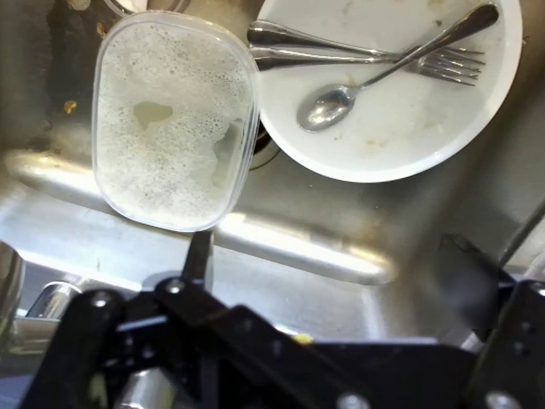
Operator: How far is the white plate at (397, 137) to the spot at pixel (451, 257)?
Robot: 27 cm
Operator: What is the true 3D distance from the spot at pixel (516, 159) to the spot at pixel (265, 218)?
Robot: 25 cm
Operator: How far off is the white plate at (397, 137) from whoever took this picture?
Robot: 40 cm
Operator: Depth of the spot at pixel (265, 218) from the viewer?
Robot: 47 cm
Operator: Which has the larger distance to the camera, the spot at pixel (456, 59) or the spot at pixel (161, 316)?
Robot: the spot at pixel (456, 59)
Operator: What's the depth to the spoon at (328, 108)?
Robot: 39 cm
